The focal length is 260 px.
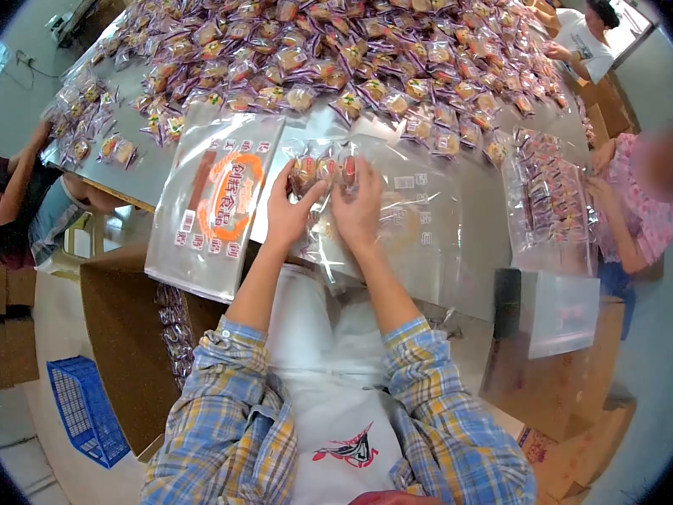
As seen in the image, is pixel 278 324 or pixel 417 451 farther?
pixel 278 324

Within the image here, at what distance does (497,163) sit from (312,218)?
1.563 feet

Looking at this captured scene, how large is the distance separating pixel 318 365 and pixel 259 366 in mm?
184

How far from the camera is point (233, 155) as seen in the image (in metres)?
0.490

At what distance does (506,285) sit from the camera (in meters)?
0.504

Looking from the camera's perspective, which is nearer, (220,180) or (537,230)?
(220,180)

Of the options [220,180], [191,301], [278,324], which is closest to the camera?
[220,180]

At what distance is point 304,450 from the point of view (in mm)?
257

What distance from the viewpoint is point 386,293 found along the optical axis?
15.78 inches

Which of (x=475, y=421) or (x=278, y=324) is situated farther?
(x=278, y=324)

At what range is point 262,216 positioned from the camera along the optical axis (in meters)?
0.490

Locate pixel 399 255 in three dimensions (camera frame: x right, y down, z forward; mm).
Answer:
(126, 6, 508)

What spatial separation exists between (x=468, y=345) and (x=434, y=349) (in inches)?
46.54

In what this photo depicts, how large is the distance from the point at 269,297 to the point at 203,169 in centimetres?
31.9

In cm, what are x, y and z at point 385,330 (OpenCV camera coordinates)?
(7.8, 12.4, 39.6)

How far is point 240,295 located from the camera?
35.5 cm

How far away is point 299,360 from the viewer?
0.485 m

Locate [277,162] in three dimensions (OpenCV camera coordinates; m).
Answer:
(-0.120, -0.182, 0.495)

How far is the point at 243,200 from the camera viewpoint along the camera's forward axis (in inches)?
18.57

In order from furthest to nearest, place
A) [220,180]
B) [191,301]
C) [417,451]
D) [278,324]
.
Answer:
[191,301], [278,324], [220,180], [417,451]

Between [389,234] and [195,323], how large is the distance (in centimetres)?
76.9

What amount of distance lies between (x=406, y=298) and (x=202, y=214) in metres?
0.414

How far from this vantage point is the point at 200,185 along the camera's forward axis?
18.59 inches
